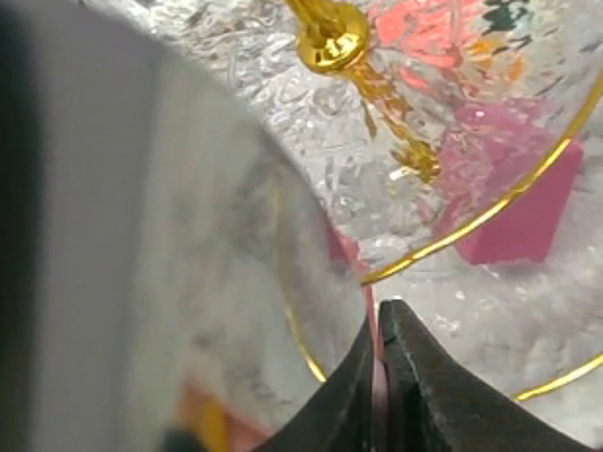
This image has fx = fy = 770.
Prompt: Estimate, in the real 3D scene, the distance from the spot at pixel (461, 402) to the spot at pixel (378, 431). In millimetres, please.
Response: roughly 34 mm

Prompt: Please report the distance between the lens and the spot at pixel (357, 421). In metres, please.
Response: roughly 0.106 m

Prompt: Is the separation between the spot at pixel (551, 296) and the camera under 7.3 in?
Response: no

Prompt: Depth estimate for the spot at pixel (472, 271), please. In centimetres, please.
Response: roughly 32.1 cm

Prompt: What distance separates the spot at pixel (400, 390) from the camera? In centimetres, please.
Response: roughly 10.5 cm

